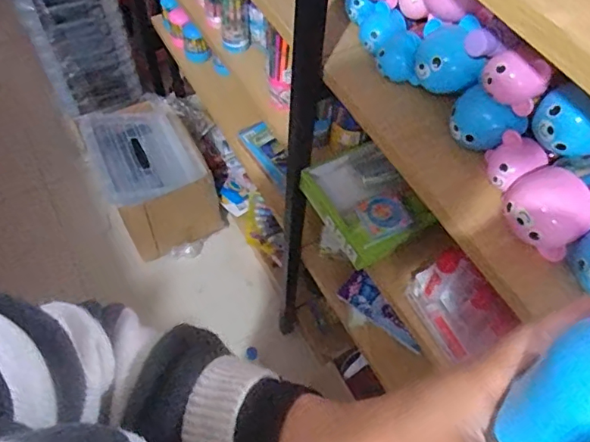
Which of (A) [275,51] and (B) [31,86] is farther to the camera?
(B) [31,86]

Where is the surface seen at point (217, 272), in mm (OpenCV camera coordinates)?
(-222, 149, 1487)

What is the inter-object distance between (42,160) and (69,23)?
0.589 meters

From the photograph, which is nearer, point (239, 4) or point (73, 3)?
point (239, 4)

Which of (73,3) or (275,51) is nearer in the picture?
(275,51)

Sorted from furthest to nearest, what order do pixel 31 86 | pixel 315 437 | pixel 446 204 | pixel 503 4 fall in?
pixel 31 86
pixel 446 204
pixel 503 4
pixel 315 437

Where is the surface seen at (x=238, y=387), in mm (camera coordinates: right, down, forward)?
(-32, 94, 292)

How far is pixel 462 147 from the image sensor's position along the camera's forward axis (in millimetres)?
612

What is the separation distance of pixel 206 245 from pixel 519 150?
3.561 feet

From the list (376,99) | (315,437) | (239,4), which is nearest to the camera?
(315,437)

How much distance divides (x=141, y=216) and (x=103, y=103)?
1.325 ft

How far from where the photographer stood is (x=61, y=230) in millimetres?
1795

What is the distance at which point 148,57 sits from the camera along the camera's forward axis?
63.30 inches

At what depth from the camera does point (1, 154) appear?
1.754 m

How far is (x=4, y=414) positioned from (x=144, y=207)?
3.745 ft

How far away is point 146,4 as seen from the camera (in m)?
1.469

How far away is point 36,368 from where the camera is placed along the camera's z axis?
0.877ft

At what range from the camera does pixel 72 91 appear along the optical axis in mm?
1452

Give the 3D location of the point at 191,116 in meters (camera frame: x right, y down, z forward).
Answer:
(-0.299, -0.302, 1.491)

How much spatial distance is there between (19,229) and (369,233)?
1514 mm

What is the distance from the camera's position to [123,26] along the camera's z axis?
1.384m

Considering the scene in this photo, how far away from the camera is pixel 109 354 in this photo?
31.4 cm

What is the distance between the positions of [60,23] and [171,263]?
0.685 m
